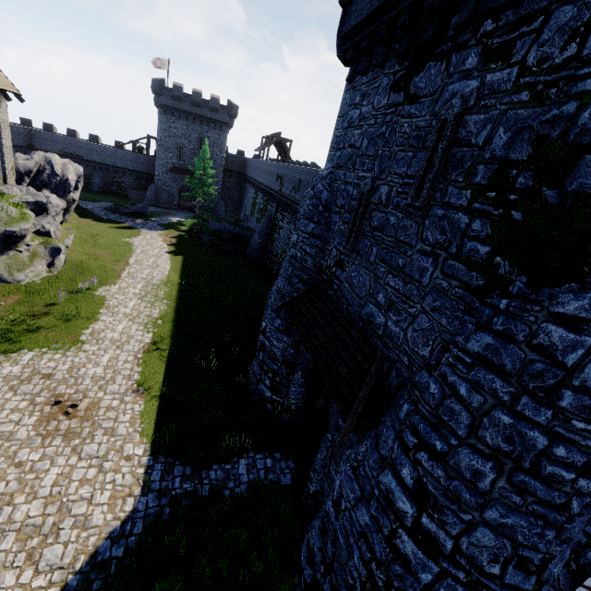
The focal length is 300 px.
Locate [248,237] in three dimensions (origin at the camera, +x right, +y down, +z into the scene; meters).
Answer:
(-5.50, -6.81, 34.84)

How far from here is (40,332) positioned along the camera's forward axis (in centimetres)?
1366

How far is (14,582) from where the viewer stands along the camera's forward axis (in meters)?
6.48

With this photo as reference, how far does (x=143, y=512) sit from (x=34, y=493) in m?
2.88

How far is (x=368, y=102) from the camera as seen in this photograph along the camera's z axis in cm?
889

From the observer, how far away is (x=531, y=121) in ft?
14.5

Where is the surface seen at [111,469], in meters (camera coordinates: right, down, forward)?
(-5.63, 5.32, 9.03)

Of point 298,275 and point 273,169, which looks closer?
point 298,275

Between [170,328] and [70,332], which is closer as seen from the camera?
[70,332]

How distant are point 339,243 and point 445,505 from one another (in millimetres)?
7213

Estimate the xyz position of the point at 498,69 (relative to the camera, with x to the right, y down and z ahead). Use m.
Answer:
(3.43, -3.82, 5.00)

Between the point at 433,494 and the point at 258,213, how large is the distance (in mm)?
37133

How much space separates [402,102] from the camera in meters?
7.38

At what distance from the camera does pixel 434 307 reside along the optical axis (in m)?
5.77

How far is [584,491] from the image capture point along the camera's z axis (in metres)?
3.93

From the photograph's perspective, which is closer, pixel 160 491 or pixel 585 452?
pixel 585 452

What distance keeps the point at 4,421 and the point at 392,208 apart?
44.3 ft

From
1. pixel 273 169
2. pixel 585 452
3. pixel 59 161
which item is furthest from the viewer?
pixel 273 169

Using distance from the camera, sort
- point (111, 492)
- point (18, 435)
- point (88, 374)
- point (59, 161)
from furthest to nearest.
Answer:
point (59, 161) → point (88, 374) → point (18, 435) → point (111, 492)

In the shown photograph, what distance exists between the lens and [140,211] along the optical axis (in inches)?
1468

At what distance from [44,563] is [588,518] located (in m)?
10.9

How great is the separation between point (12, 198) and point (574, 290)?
82.0 ft

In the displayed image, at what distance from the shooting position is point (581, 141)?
3.80 metres
